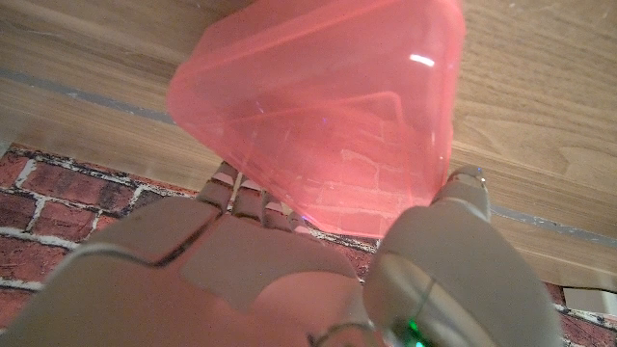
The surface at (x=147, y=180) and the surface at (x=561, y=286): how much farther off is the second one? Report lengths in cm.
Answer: ~7 centimeters.
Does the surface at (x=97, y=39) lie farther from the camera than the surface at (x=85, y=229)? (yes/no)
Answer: No.
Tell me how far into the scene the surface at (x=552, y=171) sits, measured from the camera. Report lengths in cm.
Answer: ~16 centimeters.
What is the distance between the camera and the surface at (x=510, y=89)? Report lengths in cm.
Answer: ~11 centimeters.
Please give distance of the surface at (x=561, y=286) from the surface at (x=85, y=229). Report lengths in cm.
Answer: ~104 centimeters.
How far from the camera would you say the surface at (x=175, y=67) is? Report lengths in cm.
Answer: ~15 centimeters.
